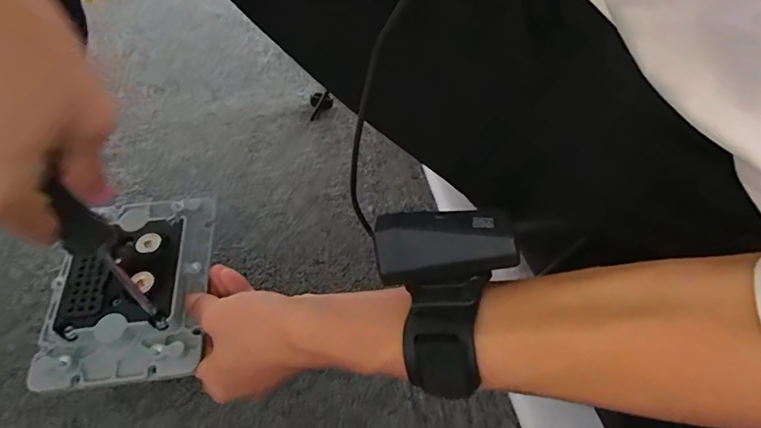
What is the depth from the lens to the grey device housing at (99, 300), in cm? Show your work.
Opposite edges: (125, 204), (125, 384)
True span parallel to the image plane: about 13.5 cm
Apparent span = 384 - 204 = 180 px
Focal length: about 480 px
Distance = focal length * true span / apparent span = 480 * 13.5 / 180 = 36.0 cm
